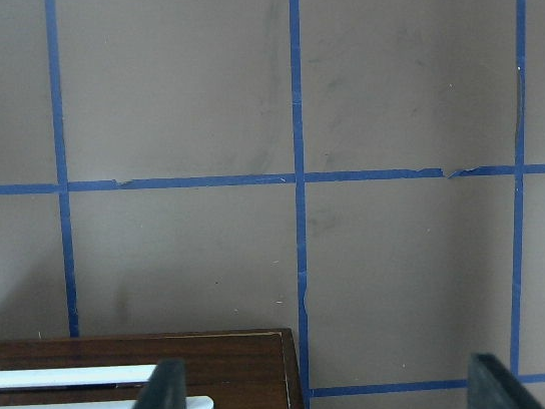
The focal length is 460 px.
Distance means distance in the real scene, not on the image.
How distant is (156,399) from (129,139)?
0.395 meters

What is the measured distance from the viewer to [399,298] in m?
0.507

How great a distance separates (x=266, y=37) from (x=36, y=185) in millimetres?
281

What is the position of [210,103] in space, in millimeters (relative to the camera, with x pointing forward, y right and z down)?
(477, -63, -104)

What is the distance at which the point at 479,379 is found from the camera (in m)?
0.135

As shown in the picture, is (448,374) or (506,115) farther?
(448,374)

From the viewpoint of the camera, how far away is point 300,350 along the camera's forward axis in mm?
512

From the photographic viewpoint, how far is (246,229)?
49.5cm

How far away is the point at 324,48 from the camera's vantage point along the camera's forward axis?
47.2 centimetres

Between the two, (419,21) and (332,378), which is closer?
(419,21)

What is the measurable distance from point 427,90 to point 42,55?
0.394m

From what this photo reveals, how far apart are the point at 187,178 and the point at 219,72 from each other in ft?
0.375

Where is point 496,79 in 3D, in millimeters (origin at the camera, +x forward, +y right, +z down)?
(478, 237, -132)

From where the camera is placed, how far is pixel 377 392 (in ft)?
1.706

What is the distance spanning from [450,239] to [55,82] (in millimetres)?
443

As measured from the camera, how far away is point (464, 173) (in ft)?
1.610

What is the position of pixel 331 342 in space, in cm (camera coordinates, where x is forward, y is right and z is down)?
(51.2, 6.5, 15.2)

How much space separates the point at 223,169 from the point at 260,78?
10.2 centimetres

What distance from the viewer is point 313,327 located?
509mm

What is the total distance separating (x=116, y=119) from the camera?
0.478m
